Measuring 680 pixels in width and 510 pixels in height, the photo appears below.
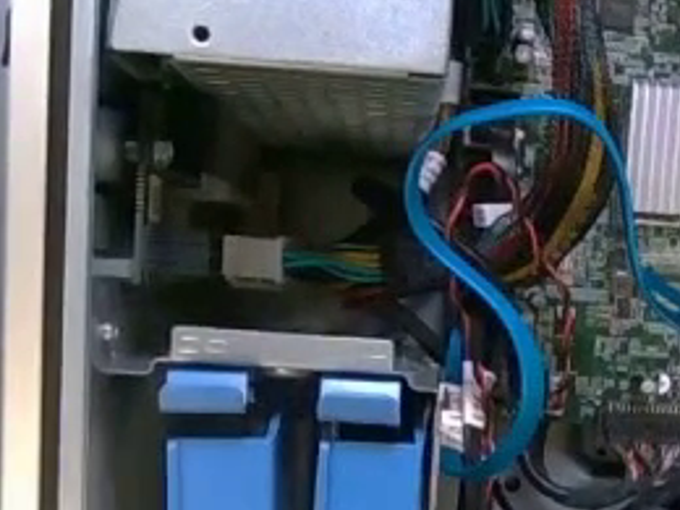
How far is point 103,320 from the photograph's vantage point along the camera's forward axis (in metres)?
0.21

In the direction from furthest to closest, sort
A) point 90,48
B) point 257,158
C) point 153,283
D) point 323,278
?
point 257,158
point 323,278
point 153,283
point 90,48

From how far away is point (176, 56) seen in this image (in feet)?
0.66

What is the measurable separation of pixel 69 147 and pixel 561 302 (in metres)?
0.19

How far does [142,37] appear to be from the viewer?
0.653 ft

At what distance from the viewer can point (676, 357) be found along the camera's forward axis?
337 mm

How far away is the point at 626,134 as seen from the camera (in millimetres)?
332

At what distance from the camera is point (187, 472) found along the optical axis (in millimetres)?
206

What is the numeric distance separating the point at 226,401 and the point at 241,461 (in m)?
0.01

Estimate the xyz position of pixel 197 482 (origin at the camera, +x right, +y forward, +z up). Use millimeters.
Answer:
(-28, 206, -45)

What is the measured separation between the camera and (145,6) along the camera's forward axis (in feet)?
0.65

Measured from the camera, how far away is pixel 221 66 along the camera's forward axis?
0.671 feet

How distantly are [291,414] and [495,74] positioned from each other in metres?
0.15

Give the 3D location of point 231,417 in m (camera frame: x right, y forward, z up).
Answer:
(-0.022, 0.210, -0.033)

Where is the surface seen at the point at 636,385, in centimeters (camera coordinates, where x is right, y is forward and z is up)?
(9.9, 33.6, -4.3)

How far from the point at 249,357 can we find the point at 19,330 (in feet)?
0.58

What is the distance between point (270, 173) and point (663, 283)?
132 millimetres

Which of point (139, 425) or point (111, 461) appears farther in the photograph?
point (139, 425)

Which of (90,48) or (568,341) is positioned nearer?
(90,48)

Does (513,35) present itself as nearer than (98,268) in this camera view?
No

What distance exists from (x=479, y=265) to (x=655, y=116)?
4.01 inches

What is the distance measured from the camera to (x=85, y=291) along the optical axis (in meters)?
0.20

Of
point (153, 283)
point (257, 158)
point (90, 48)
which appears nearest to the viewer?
point (90, 48)
